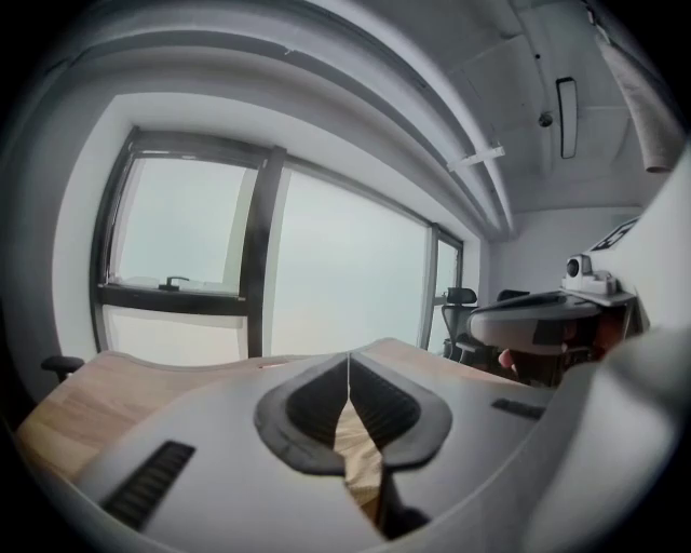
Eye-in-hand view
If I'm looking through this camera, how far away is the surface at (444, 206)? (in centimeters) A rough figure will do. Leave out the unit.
127
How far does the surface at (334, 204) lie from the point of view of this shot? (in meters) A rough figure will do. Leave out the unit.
1.08
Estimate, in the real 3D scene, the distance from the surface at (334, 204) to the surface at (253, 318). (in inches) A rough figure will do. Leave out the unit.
34
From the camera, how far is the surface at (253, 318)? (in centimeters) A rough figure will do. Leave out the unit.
74
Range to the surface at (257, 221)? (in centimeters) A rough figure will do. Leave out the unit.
73
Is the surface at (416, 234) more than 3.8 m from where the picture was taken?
no
